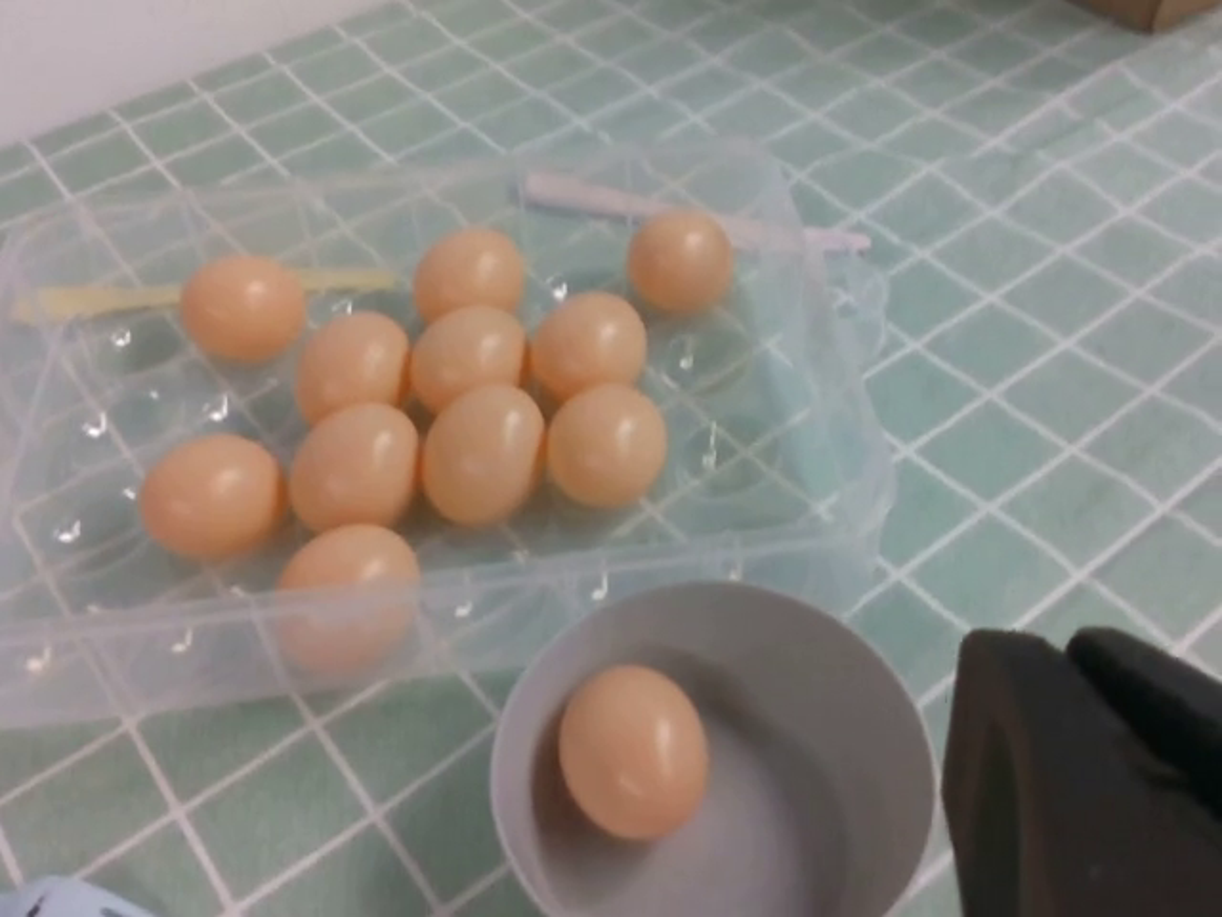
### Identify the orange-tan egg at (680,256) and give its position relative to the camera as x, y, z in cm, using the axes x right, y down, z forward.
[2.7, -8.6, 47.0]

